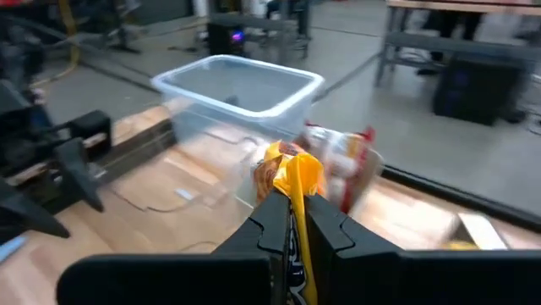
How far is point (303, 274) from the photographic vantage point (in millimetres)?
84

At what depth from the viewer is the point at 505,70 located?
2.068 m

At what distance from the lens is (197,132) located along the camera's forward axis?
1.557 feet

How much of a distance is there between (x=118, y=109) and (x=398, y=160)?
94.79 inches

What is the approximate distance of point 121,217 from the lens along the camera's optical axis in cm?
41.2

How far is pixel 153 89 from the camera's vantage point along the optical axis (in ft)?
9.408

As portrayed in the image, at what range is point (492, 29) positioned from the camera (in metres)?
2.730

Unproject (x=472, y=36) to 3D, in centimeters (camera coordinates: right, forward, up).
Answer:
(201.8, 270.0, 112.9)

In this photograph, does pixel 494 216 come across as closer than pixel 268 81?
Yes

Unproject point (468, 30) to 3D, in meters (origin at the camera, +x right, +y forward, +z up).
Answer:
(1.986, 2.703, 1.189)

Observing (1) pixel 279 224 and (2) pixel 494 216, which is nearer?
(1) pixel 279 224

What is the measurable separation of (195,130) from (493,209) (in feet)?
1.578

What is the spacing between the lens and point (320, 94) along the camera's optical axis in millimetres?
2789

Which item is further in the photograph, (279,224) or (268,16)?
(268,16)

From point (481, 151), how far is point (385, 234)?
2128mm

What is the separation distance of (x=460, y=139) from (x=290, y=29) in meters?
2.246

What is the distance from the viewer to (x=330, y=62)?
3.583 m

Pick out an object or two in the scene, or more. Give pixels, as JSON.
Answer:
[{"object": "yellow food packet", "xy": [290, 173]}]
